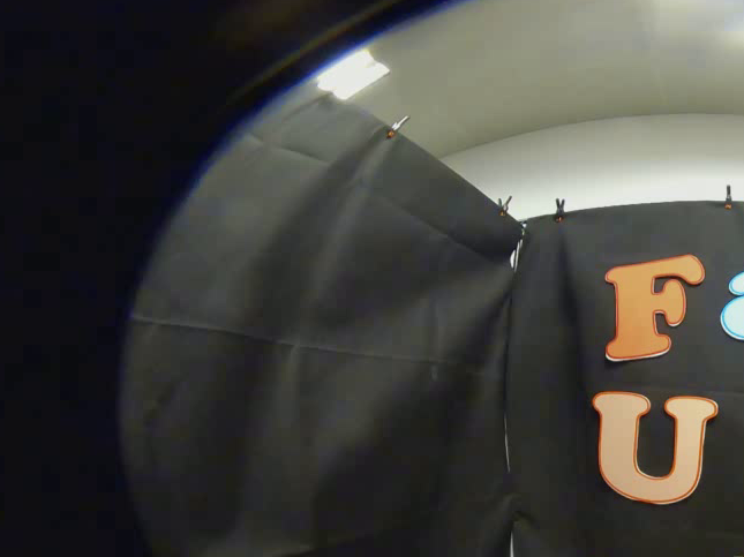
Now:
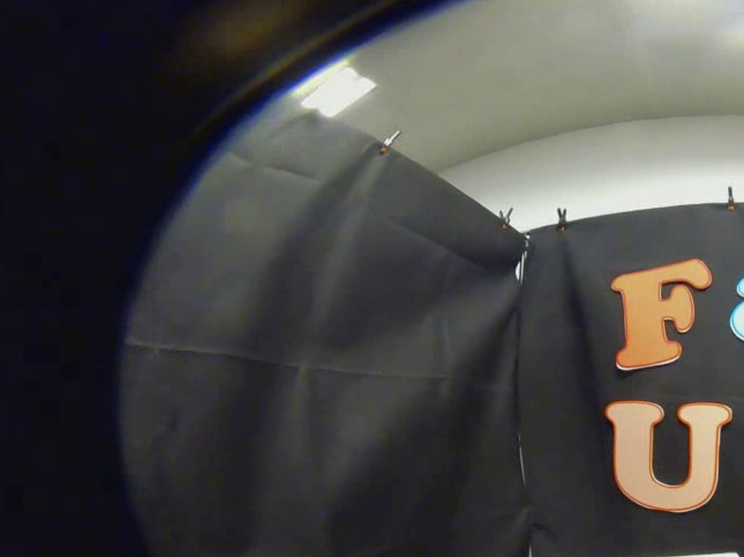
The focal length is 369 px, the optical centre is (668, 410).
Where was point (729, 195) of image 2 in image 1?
[727, 194]
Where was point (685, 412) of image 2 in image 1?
[672, 405]
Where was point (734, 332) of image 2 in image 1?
[724, 328]
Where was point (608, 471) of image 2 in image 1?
[592, 460]
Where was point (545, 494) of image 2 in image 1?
[528, 481]
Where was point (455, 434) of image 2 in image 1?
[442, 418]
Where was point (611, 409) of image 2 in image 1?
[599, 399]
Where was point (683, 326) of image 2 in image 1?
[674, 320]
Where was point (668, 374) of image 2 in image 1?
[657, 366]
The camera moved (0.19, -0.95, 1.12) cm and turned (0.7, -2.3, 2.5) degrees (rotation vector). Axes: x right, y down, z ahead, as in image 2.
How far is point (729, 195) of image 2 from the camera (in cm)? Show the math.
In image 1: (727, 194)
Lens distortion: too large to triangulate
Estimated depth ≈ 94.8 cm
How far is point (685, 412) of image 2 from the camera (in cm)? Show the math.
In image 1: (672, 405)
Lens distortion: small
With the camera's turn undone = (672, 405) rotated by (-0.7, 2.3, -2.5) degrees = (687, 409)
Shift in y = 409 - 412 = -3 px, too small to triangulate
Estimated depth ≈ 84.6 cm
